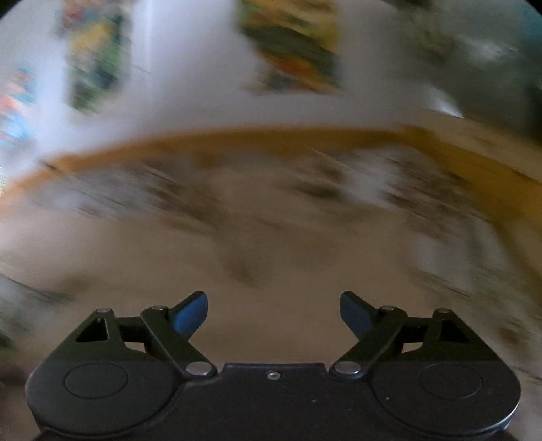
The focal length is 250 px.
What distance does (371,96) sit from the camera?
58.0 centimetres

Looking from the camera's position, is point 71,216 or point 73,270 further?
point 71,216

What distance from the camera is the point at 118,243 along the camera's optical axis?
44.4cm

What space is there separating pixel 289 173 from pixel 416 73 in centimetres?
51.4

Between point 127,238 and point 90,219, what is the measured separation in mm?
129

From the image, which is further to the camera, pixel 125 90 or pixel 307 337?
pixel 125 90

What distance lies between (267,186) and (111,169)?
440 millimetres

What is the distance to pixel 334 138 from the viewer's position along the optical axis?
1.892 feet

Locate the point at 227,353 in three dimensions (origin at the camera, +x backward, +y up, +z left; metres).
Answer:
(-0.268, -0.140, 0.055)

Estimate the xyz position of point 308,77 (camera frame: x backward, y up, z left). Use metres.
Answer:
(-0.564, 0.401, -0.085)

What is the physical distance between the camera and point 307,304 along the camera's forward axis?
31.3 cm

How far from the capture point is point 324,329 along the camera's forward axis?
0.279 metres

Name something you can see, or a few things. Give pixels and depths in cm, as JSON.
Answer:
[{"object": "curved rail", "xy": [236, 137], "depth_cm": 57.7}]

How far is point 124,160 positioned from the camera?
58.4 centimetres

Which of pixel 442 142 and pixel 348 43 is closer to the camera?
pixel 442 142

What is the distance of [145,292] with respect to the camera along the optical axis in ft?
1.143

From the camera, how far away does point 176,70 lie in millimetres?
538

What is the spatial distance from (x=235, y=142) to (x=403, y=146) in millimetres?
406
